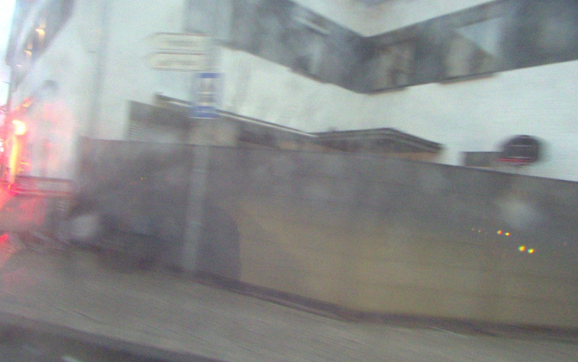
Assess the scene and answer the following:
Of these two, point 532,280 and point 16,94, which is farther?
point 16,94

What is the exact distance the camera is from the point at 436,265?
504 centimetres

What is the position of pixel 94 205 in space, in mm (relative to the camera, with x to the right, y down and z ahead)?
(-3520, 424, 7134)

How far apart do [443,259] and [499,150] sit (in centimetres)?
525

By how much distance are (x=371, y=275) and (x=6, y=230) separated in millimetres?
6338

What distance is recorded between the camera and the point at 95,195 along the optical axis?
7131 millimetres

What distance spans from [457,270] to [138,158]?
5.09 meters

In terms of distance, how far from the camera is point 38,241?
709 centimetres

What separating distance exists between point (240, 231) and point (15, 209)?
13.6 ft

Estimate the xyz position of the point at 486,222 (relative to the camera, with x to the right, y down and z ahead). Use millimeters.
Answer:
(2482, 502, 5190)

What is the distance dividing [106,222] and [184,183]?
1.65 metres

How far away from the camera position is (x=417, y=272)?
5022 millimetres

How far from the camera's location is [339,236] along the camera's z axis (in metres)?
5.03

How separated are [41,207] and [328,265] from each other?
201 inches

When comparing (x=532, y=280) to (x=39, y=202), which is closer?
(x=532, y=280)

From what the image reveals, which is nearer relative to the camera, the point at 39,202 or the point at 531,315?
the point at 531,315

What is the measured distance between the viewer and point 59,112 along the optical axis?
8871mm

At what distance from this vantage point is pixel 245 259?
219 inches

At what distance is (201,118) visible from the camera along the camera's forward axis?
560 centimetres

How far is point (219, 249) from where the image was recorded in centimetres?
579

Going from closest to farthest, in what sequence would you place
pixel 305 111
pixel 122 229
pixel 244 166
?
pixel 244 166 → pixel 122 229 → pixel 305 111

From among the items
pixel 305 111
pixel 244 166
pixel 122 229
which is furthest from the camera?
pixel 305 111

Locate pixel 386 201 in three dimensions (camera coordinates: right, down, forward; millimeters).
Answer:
(1182, 239, 4977)
